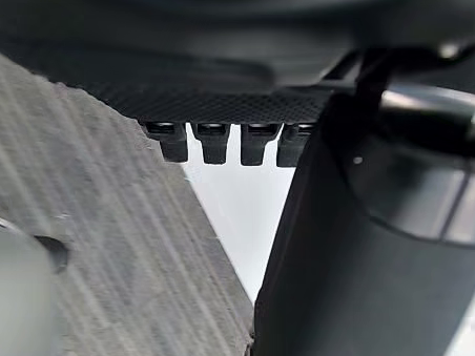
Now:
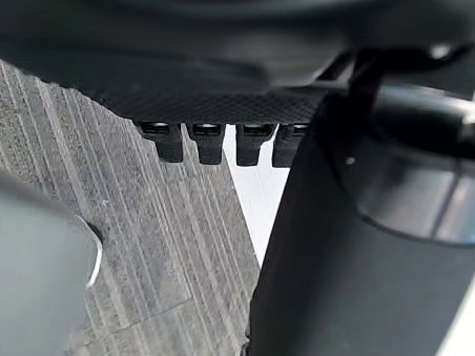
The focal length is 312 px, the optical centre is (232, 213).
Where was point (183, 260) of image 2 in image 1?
[150, 257]
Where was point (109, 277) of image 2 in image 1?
[82, 285]
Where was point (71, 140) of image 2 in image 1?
[17, 162]
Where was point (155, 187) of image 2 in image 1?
[109, 193]
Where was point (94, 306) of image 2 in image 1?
[73, 313]
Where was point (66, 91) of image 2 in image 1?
[3, 115]
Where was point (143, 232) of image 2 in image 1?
[106, 238]
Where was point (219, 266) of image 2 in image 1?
[186, 255]
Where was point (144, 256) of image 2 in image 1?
[112, 260]
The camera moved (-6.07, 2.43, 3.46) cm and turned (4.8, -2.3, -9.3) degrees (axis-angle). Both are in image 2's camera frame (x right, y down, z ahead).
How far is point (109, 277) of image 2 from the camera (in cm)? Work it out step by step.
Match in image 1: (82, 285)
Lens distortion: small
With the camera's turn undone = (82, 285) rotated by (-4.8, 2.3, 9.3) degrees = (83, 287)
Shift in x = 83 - 109 = -26 px
Pixels from centre = 83 - 232 = -149 px
Depth = (focal length · move right - pixels from centre · move ahead) / shift = (312 · (-6.07) - (-149) · 3.46) / (-26) = (-1893.84 - (-515.54)) / (-26) = -1378.3 / (-26) = 53.0 cm
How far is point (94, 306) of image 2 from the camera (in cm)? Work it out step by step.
Match in image 1: (73, 313)
Lens distortion: small
With the camera's turn undone = (73, 313) rotated by (-4.8, 2.3, 9.3) degrees = (68, 314)
Shift in x = 68 - 94 = -26 px
Pixels from centre = 68 - 232 = -164 px
Depth = (focal length · move right - pixels from centre · move ahead) / shift = (312 · (-6.07) - (-164) · 3.46) / (-26) = (-1893.84 - (-567.44)) / (-26) = -1326.4 / (-26) = 51.0 cm
